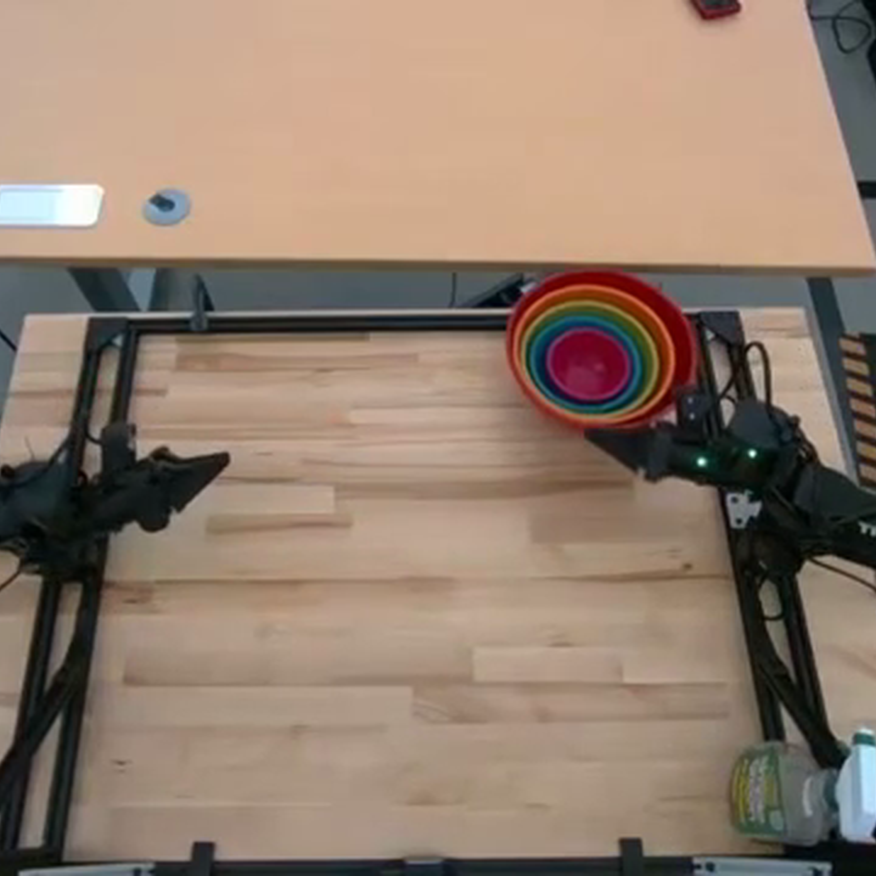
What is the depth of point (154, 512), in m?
0.796
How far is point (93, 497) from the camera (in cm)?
85.2
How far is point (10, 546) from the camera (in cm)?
85.9
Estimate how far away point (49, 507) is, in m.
0.786
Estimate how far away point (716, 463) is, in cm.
89.4
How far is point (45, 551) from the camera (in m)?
0.903
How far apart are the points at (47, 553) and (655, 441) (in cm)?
70.7
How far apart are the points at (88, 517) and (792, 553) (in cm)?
81.6
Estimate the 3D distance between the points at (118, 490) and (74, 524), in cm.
5.9
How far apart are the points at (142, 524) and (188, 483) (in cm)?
8.3
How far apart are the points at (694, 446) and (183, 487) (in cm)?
58.7
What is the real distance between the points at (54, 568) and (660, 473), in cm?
70.5
